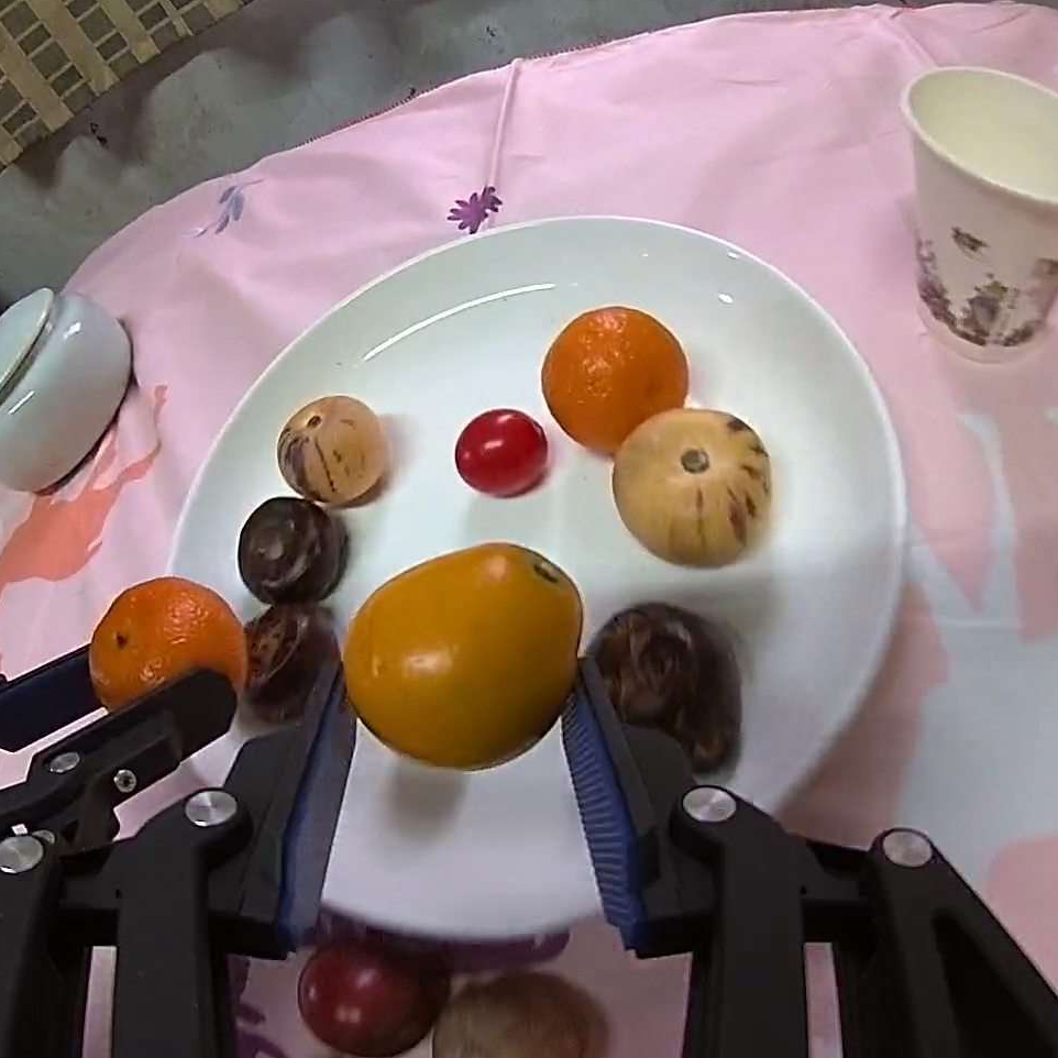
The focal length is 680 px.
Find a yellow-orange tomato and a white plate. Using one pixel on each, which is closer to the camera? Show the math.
Yellow-orange tomato: at (462, 651), depth ~ 9.5 cm
White plate: at (438, 855), depth ~ 18.0 cm
Depths: 9.5 < 18.0
Closer: yellow-orange tomato
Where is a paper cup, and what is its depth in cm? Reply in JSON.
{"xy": [988, 204], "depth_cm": 12.8}
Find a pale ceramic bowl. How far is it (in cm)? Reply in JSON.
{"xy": [46, 377], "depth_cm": 34.8}
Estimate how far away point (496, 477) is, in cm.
22.3
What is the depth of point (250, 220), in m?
0.420
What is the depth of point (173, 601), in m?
0.161
